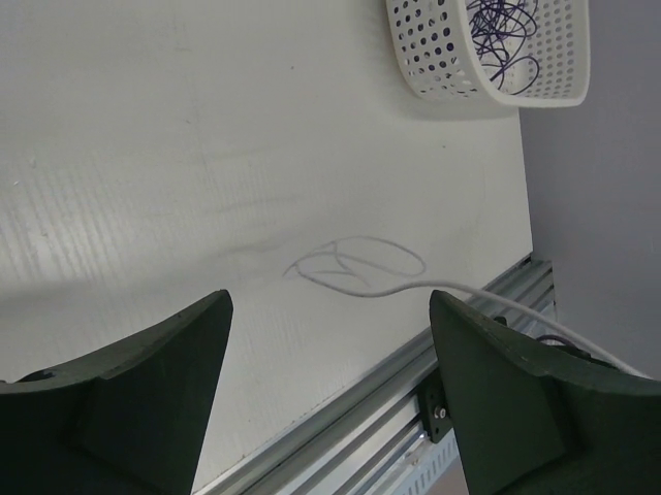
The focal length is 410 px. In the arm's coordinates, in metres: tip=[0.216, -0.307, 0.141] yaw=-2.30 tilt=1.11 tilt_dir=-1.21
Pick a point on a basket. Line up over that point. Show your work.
Basket: at (444, 52)
Going straight down, the gripper lands at: (181, 287)
Error right in the image ≈ 0.192 m
Error up in the image ≈ 0.190 m
Image right, in the arm's axes = (cos(yaw), sin(yaw)) = (cos(-2.30), sin(-2.30)) = (-0.666, -0.746)
Image up, in the arm's axes = (-sin(yaw), cos(yaw)) = (0.746, -0.666)
Move = error right × image right + error up × image up = 0.192 × (-0.666, -0.746) + 0.190 × (0.746, -0.666) = (0.014, -0.270) m
New position = tip + move = (0.216, -0.307) + (0.014, -0.270) = (0.230, -0.577) m
Distance to move = √(0.014² + (-0.270)²) = 0.270 m
Already lined up (within 0.02 m)? 0.270 ≥ 0.02, so no
